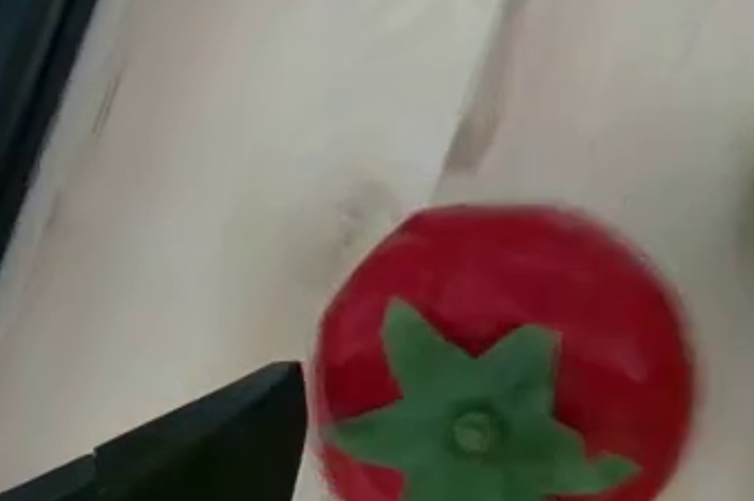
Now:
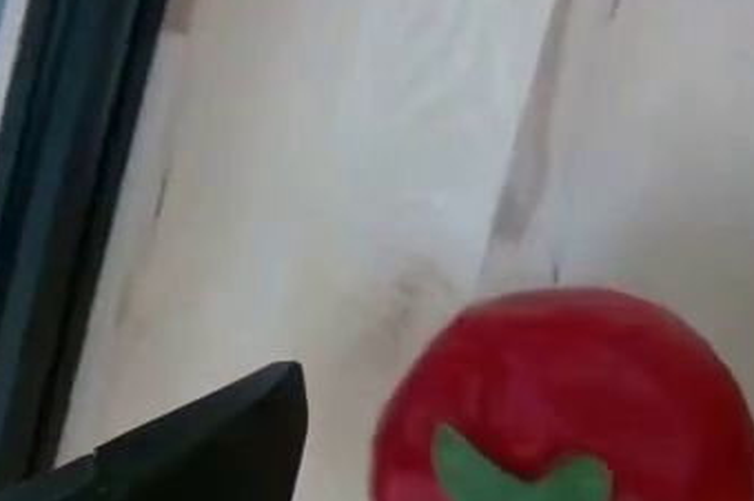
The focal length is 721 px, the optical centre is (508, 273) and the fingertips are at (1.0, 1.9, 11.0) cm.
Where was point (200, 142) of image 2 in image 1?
[151, 57]
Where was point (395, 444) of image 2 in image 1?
[343, 328]
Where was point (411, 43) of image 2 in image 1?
out of view
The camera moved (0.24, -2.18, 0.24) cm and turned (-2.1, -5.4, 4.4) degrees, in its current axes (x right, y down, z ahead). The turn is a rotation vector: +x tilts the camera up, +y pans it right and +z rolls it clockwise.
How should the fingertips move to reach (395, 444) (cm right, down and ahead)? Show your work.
Same point in image 1: (343, 328)
Lens distortion: small
Without the rotation = (343, 328) rotated by (2.1, 5.4, -4.4) degrees = (417, 310)
Parallax in y = 310 - 444 = -134 px
Pixels from centre = 310 - 273 = 37 px
Depth = (focal length * move down - pixels from centre * move ahead) / parallax = (721 * (-2.18) - 37 * 0.24) / (-134) = (-1571.78 - 8.88) / (-134) = -1580.66 / (-134) = 11.8 cm
Right of the camera = (x - centre x) * depth / focal length = (395 - 508) * 11.8 / 721 = -1.8 cm
Down from the camera = (y - centre y) * depth / focal length = (444 - 273) * 11.8 / 721 = 2.8 cm
Offset = (right, down, depth) - fingertips = (-1.8, 2.8, 11.8) - (1.0, 1.9, 11.0) = (-2.8, 0.9, 0.8) cm
If I closed now, would that point be between the fingertips? maybe
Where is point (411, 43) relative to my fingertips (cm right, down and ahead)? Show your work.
Same point in image 1: out of view, so can't triangulate
Estimated depth ~ 16.7 cm
Right of the camera = (x - centre x) * depth / focal length = (411 - 508) * 16.7 / 721 = -2.2 cm
Down from the camera = (y - centre y) * depth / focal length = (43 - 273) * 16.7 / 721 = -5.3 cm
Offset = (right, down, depth) - fingertips = (-2.2, -5.3, 16.7) - (1.0, 1.9, 11.0) = (-3.2, -7.2, 5.7) cm
If I closed now, would that point be between the fingertips? no
